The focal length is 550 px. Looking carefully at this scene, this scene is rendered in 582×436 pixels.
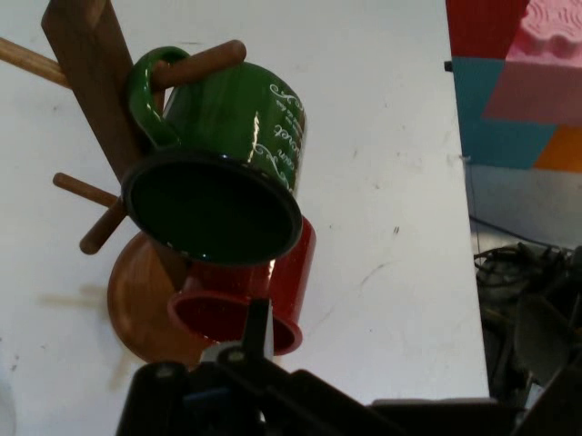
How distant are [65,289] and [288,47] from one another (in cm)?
36.2

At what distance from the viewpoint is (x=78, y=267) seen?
20.32 inches

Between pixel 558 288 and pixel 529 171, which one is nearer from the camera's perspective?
pixel 558 288

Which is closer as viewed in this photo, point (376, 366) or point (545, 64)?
point (376, 366)

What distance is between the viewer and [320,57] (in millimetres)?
636

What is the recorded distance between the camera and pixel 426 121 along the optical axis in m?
0.589

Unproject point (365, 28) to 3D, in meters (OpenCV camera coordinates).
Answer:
(0.087, -0.225, 0.657)

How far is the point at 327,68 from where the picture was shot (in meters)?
0.628

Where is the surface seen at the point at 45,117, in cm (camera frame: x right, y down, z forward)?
(-26.7, -10.9, 60.2)

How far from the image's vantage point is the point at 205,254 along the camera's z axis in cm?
30.2

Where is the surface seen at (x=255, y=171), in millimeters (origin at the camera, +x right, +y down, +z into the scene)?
(-16, -21, 246)

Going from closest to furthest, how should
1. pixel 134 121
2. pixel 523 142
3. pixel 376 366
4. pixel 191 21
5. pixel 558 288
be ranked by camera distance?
pixel 134 121
pixel 376 366
pixel 191 21
pixel 558 288
pixel 523 142

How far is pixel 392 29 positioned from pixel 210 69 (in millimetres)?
480

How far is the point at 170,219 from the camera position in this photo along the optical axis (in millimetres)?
290

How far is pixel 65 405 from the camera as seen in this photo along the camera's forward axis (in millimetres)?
456

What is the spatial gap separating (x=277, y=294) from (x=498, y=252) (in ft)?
2.312

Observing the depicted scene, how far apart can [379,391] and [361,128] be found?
0.272m

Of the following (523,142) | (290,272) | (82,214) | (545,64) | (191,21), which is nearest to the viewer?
(290,272)

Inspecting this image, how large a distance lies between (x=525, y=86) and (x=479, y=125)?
13.0 centimetres

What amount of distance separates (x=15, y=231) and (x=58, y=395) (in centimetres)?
17.1

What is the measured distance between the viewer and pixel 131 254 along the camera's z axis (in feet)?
1.625

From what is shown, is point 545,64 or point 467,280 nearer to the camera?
point 467,280

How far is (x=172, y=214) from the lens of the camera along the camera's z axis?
289 millimetres
